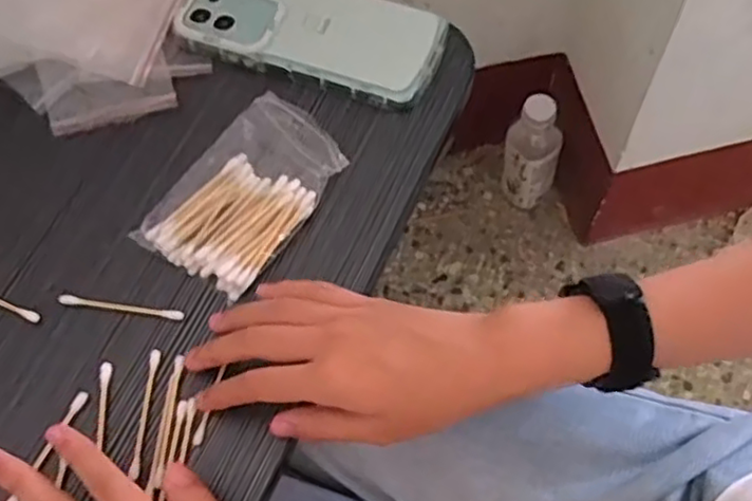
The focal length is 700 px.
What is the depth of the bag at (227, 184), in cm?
40.0
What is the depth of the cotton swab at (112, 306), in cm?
38.4
